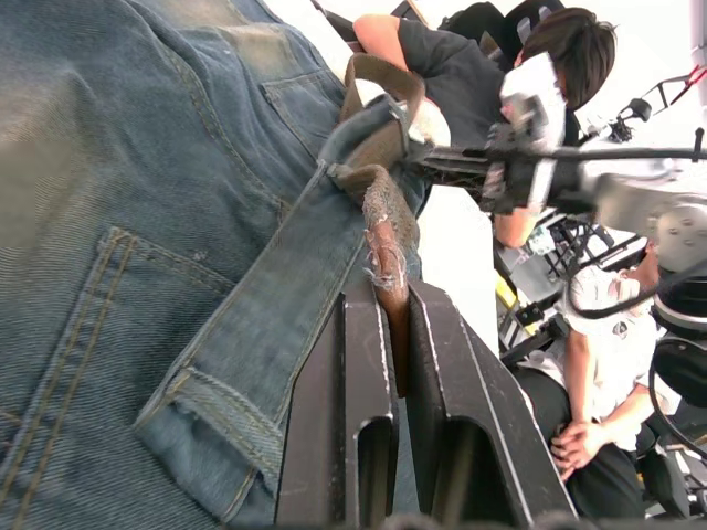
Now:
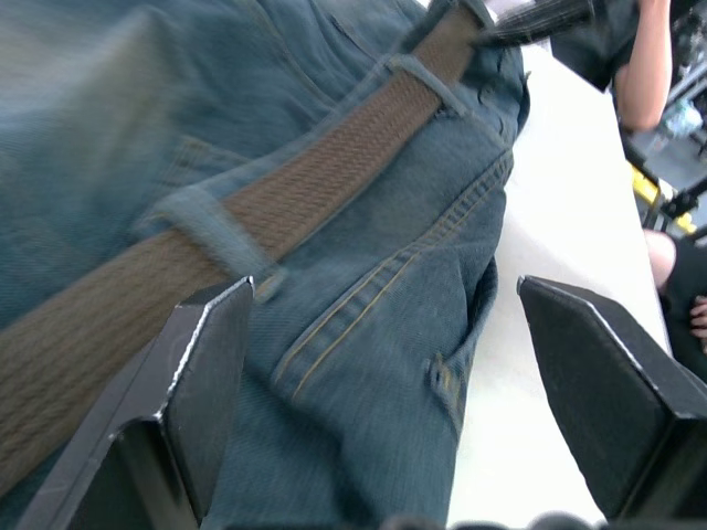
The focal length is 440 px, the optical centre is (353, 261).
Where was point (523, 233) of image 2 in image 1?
hidden
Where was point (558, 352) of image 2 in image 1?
on the gripper
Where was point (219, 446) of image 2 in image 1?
on the gripper
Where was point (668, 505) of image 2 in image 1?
on the gripper
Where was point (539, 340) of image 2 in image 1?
on the gripper
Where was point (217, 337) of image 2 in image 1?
on the gripper
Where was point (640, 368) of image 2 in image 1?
on the gripper
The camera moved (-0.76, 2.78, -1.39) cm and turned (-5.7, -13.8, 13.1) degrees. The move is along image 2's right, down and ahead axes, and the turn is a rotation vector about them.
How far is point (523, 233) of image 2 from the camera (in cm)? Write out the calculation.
In image 1: hidden, so can't triangulate
Depth by eye ≈ 28.7 cm
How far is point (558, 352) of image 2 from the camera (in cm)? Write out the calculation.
In image 1: it moves with the camera, so can't triangulate
Depth by eye ≈ 8.5 cm
